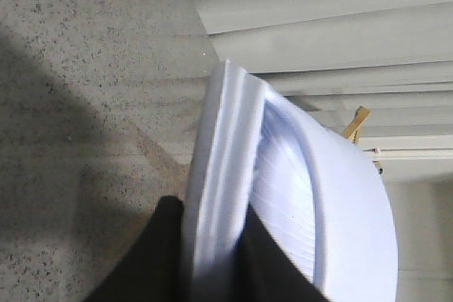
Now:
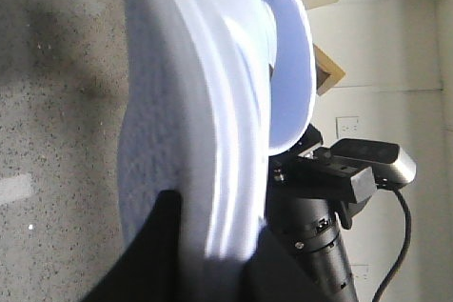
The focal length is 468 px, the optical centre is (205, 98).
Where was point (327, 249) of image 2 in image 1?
out of view
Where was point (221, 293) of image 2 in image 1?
on the gripper
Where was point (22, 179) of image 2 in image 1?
out of view
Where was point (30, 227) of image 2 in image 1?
out of view
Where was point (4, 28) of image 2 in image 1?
hidden
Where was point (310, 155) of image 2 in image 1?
out of view
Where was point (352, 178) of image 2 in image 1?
out of view
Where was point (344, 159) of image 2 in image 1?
out of view
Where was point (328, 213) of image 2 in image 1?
out of view
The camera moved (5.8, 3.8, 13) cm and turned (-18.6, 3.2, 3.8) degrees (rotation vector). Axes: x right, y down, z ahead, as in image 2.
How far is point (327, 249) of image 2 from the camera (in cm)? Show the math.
Same point in image 1: out of view, so can't triangulate
Estimated depth ≈ 35.4 cm
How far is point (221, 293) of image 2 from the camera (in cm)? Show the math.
Same point in image 1: it moves with the camera, so can't triangulate
Estimated depth ≈ 8.6 cm
